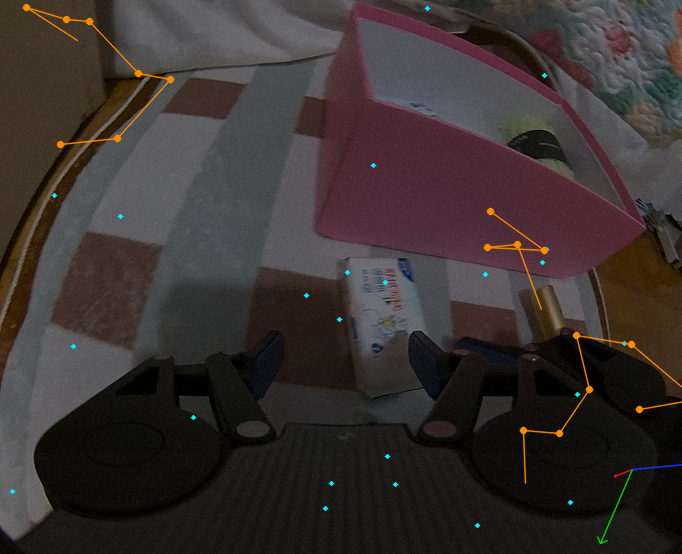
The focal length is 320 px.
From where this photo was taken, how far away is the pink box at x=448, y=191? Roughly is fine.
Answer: 17cm, roughly.
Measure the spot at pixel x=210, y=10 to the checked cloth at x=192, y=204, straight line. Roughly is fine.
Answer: Roughly 23cm in a straight line.
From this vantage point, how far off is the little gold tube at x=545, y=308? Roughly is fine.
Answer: Its depth is about 22cm.
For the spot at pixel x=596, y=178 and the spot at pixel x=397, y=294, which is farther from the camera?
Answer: Probably the spot at pixel x=596, y=178.
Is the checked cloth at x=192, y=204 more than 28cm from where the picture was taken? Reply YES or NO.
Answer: NO
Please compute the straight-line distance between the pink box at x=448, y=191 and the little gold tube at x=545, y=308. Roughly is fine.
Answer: That's roughly 14cm.
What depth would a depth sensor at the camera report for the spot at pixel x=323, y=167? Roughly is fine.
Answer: 21cm or so.
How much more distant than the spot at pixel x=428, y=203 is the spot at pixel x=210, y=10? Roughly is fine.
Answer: Roughly 5cm farther from the camera.
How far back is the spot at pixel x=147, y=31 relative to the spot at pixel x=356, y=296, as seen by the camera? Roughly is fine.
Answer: Roughly 4cm farther from the camera.
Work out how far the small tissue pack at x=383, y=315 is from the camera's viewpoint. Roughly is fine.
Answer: Depth: 17cm.
